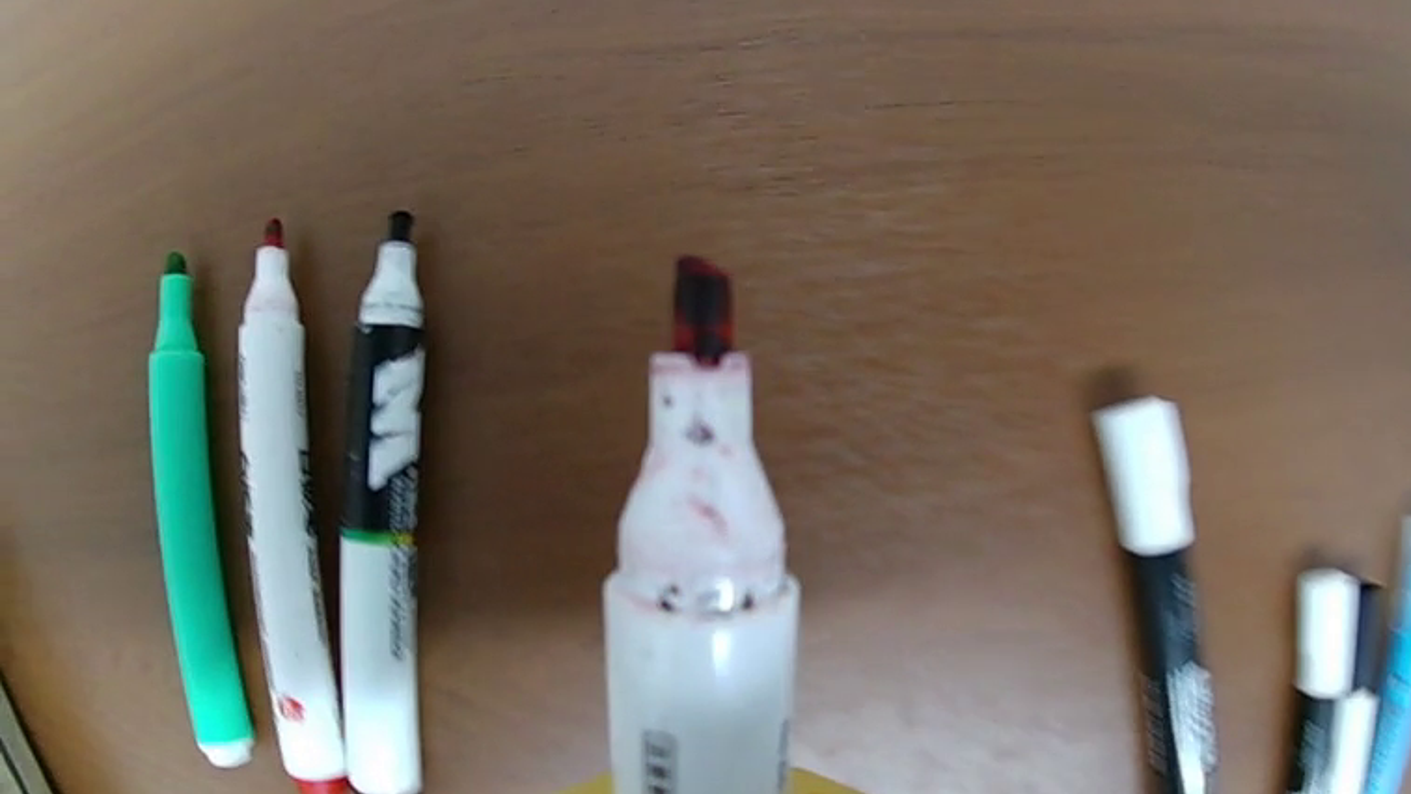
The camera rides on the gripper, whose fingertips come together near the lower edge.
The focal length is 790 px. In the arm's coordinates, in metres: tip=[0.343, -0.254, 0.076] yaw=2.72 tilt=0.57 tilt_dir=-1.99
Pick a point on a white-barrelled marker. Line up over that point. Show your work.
White-barrelled marker: pixel (699, 670)
Where the gripper would land: (726, 790)
Offset right in the picture ≈ -0.004 m
Offset up in the picture ≈ 0.026 m
Picture right, in the arm's axes = (cos(yaw), sin(yaw)) = (cos(2.72), sin(2.72)) = (-0.912, 0.409)
Picture up, in the arm's axes = (-sin(yaw), cos(yaw)) = (-0.409, -0.912)
Move = offset right * picture right + offset up * picture up = -0.004 * (-0.912, 0.409) + 0.026 * (-0.409, -0.912) = (-0.007, -0.025) m
Target = tip + move = (0.343, -0.254) + (-0.007, -0.025) = (0.336, -0.279) m
Length of the move = sqrt((-0.007)^2 + (-0.025)^2) = 0.026 m
Lined up already (within 0.02 m)? 0.026 >= 0.02, so no
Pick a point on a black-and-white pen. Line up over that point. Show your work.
Black-and-white pen: pixel (384, 543)
Where the gripper would land: (726, 790)
Offset right in the picture ≈ -0.066 m
Offset up in the picture ≈ 0.026 m
Picture right, in the arm's axes = (cos(yaw), sin(yaw)) = (cos(2.72), sin(2.72)) = (-0.912, 0.409)
Picture up, in the arm's axes = (-sin(yaw), cos(yaw)) = (-0.409, -0.912)
Move = offset right * picture right + offset up * picture up = -0.066 * (-0.912, 0.409) + 0.026 * (-0.409, -0.912) = (0.050, -0.051) m
Target = tip + move = (0.343, -0.254) + (0.050, -0.051) = (0.393, -0.305) m
Length of the move = sqrt(0.050^2 + (-0.051)^2) = 0.071 m
Lined up already (within 0.02 m)? 0.071 >= 0.02, so no
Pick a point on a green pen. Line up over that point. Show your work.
Green pen: pixel (196, 533)
Where the gripper would land: (726, 790)
Offset right in the picture ≈ -0.118 m
Offset up in the picture ≈ 0.024 m
Picture right, in the arm's axes = (cos(yaw), sin(yaw)) = (cos(2.72), sin(2.72)) = (-0.912, 0.409)
Picture up, in the arm's axes = (-sin(yaw), cos(yaw)) = (-0.409, -0.912)
Move = offset right * picture right + offset up * picture up = -0.118 * (-0.912, 0.409) + 0.024 * (-0.409, -0.912) = (0.098, -0.070) m
Target = tip + move = (0.343, -0.254) + (0.098, -0.070) = (0.441, -0.324) m
Length of the move = sqrt(0.098^2 + (-0.070)^2) = 0.120 m
Lined up already (within 0.02 m)? 0.120 >= 0.02, so no
